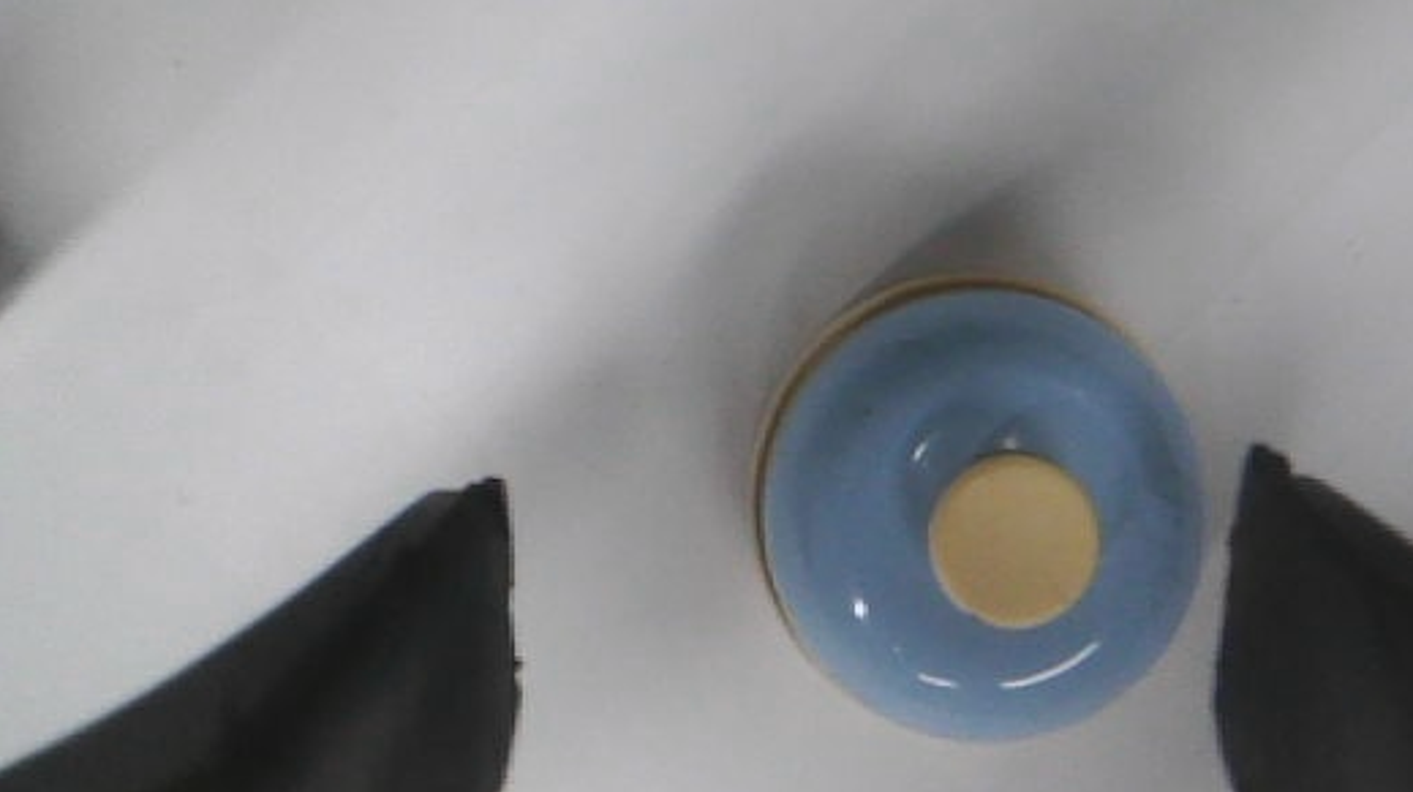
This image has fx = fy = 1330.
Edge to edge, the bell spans 5.6 cm.
